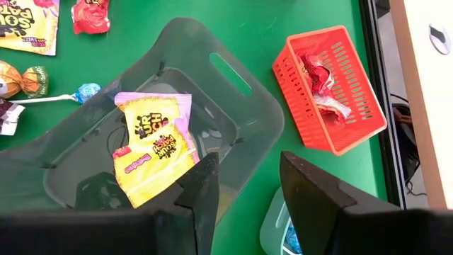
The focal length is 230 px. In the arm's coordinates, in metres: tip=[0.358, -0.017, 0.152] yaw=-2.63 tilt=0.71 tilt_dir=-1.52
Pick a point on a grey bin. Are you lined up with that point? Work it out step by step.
Grey bin: pixel (233, 106)
Spot straight below the gripper: (184, 178)
Error right in the image ≈ 0.046 m
Error up in the image ≈ 0.078 m
Image right, in the arm's axes = (cos(yaw), sin(yaw)) = (cos(-2.63), sin(-2.63)) = (-0.872, -0.490)
Image up, in the arm's axes = (-sin(yaw), cos(yaw)) = (0.490, -0.872)
Move = error right × image right + error up × image up = 0.046 × (-0.872, -0.490) + 0.078 × (0.490, -0.872) = (-0.002, -0.091) m
New position = tip + move = (0.358, -0.017) + (-0.002, -0.091) = (0.356, -0.108) m
Distance to move = √((-0.002)² + (-0.091)²) = 0.091 m
Lined up (within 0.02 m)? 0.091 ≥ 0.02, so no
